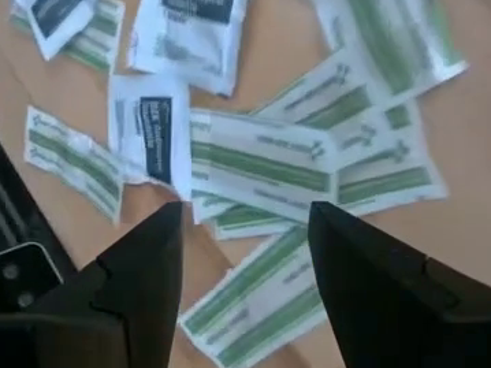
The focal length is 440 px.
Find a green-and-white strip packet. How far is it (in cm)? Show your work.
Location: (261, 308)
Opposite edges: (236, 269), (286, 343)
Apparent size = √((286 - 236)² + (343 - 269)²) = 89 px
Physical size ≈ 3.3 cm
Distance from the camera = focal length × physical size / apparent size = 440 × 3.3 / 89 = 16.3 cm
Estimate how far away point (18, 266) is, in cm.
23.7
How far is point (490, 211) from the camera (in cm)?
12.2
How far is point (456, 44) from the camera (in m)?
0.122
